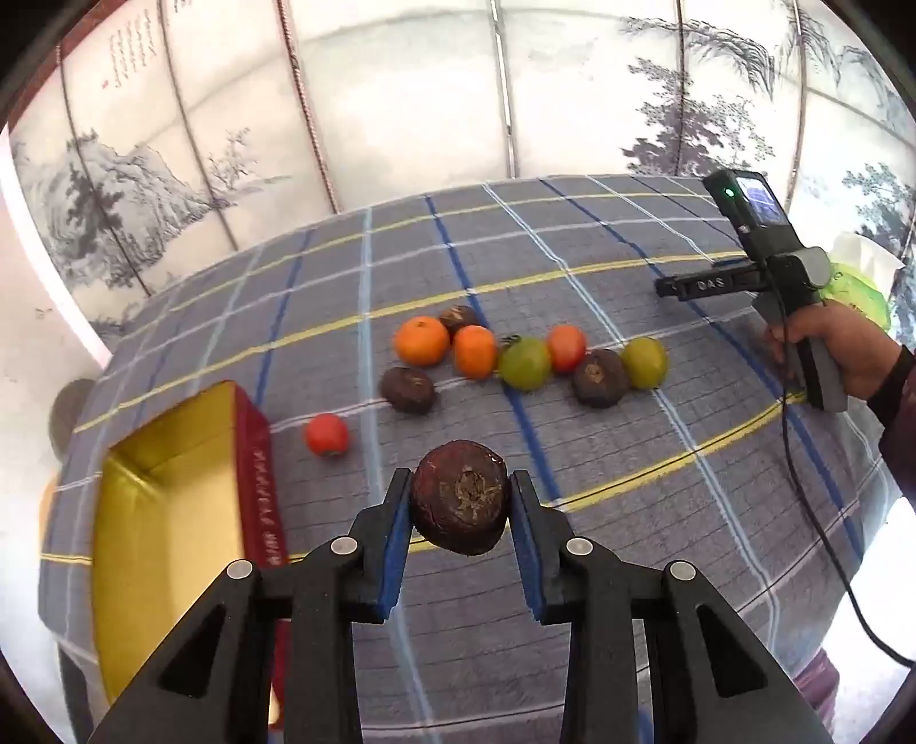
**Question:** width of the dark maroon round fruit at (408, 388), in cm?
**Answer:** Just about 3.9 centimetres.

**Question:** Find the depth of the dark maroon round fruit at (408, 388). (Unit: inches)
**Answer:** I'd say 9.1 inches.

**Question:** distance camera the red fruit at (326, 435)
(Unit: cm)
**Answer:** About 21.6 centimetres.

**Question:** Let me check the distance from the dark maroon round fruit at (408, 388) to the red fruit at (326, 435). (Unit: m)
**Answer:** About 0.063 metres apart.

